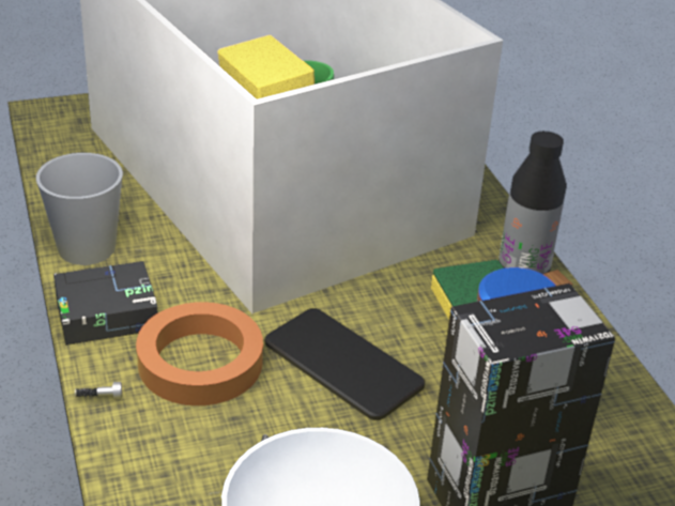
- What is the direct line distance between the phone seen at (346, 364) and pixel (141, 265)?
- Around 0.217 metres.
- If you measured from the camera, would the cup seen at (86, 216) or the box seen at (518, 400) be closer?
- The box.
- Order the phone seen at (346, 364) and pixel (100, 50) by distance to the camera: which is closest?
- The phone seen at (346, 364).
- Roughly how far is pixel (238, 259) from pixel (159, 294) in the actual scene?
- Around 0.086 metres.
